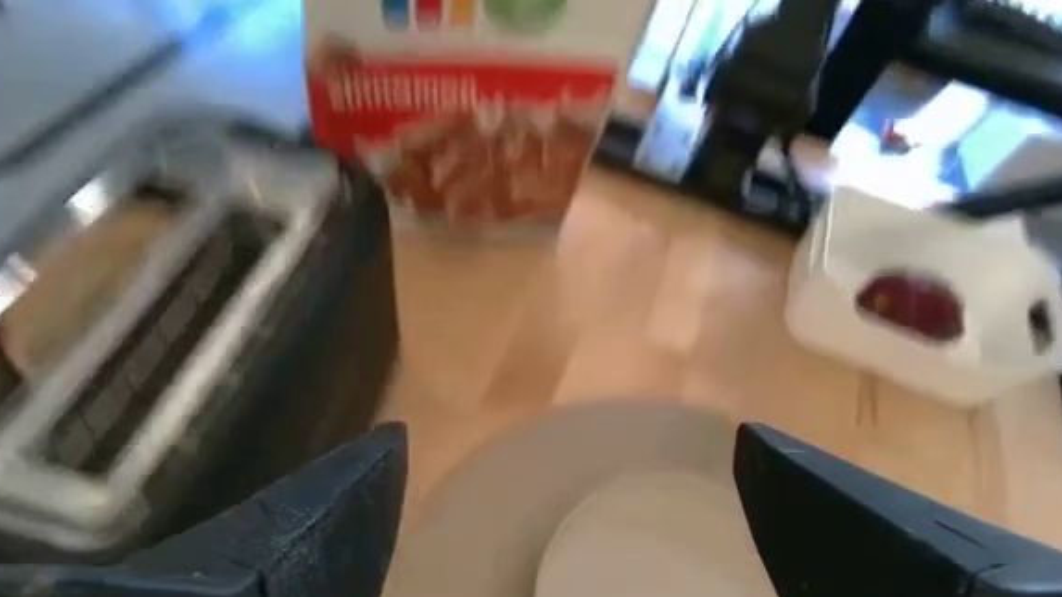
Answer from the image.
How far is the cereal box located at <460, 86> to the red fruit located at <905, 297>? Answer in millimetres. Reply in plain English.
I'd say 393 mm.
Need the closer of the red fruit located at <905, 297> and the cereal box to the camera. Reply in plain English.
Closer: the cereal box
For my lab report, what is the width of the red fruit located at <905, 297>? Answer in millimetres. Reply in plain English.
50 mm, roughly.
